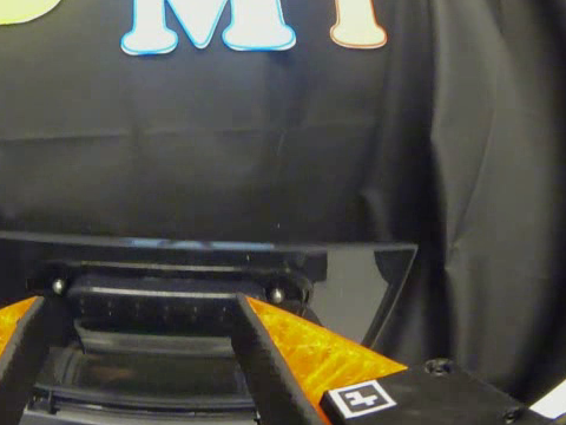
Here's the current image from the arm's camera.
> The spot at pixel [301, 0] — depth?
About 74.4 cm.
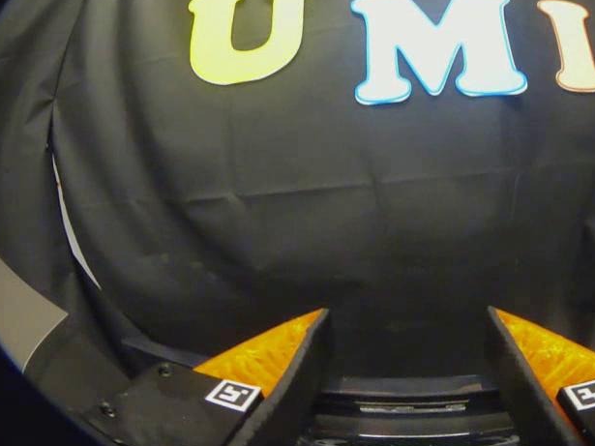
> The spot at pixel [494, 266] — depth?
About 62.9 cm.
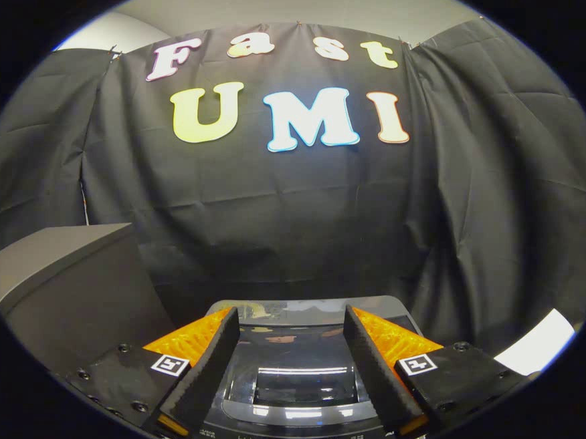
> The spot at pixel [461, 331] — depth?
About 64.1 cm.
